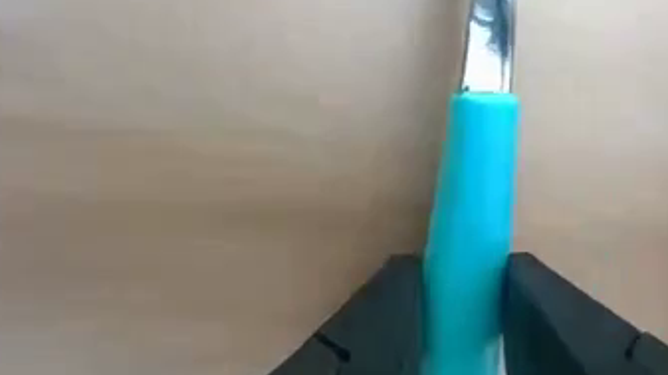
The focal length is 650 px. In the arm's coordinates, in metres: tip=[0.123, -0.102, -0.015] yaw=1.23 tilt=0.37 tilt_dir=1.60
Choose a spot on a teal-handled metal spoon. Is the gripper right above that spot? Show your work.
Teal-handled metal spoon: pixel (464, 223)
Spot straight below the gripper: (472, 291)
Offset right in the picture ≈ -0.005 m
Offset up in the picture ≈ 0.014 m
Picture right, in the arm's axes = (cos(yaw), sin(yaw)) = (cos(1.23), sin(1.23)) = (0.334, 0.942)
Picture up, in the arm's axes = (-sin(yaw), cos(yaw)) = (-0.942, 0.334)
Move = offset right × picture right + offset up × picture up = -0.005 × (0.334, 0.942) + 0.014 × (-0.942, 0.334) = (-0.015, 0.000) m
New position = tip + move = (0.123, -0.102) + (-0.015, 0.000) = (0.108, -0.102) m
Length of the move = √((-0.015)² + 0.000²) = 0.015 m
Lined up (within 0.02 m)? 0.015 < 0.02, so yes
